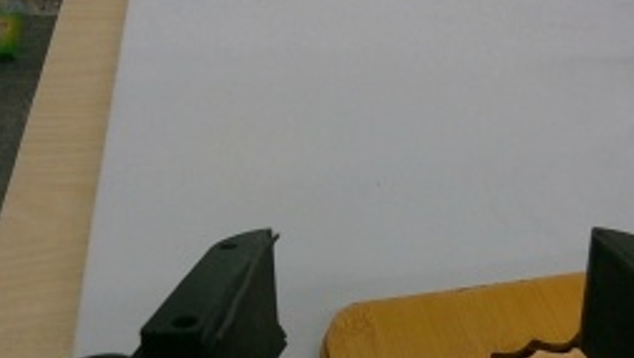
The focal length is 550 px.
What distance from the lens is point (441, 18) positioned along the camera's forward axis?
33.8cm

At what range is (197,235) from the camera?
200mm

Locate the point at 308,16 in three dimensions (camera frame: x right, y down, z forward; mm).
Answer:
(-4, -93, 327)

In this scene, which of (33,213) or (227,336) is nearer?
(227,336)

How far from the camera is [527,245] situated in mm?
203

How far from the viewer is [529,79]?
0.293 m

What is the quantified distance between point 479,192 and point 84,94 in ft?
0.661

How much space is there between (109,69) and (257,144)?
0.388ft

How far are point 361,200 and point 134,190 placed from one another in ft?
0.281

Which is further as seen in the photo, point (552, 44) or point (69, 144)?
point (552, 44)

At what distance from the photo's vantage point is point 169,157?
23.0 centimetres

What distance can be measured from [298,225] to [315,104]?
78mm

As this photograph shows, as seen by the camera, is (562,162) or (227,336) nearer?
(227,336)

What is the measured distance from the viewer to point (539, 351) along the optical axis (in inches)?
6.29

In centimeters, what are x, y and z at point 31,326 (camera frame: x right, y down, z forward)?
(-9.6, 5.0, 19.3)

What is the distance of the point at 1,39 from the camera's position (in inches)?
58.30

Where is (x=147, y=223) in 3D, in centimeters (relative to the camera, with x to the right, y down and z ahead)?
(-6.0, 1.6, 20.3)

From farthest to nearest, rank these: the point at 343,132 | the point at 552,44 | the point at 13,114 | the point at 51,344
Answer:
the point at 13,114 → the point at 552,44 → the point at 343,132 → the point at 51,344

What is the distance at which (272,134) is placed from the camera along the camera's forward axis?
0.244 meters

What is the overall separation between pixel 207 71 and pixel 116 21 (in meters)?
0.103

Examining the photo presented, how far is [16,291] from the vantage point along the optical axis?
204mm

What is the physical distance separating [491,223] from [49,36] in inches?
62.66

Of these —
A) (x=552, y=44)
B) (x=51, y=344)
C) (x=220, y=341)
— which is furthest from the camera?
(x=552, y=44)
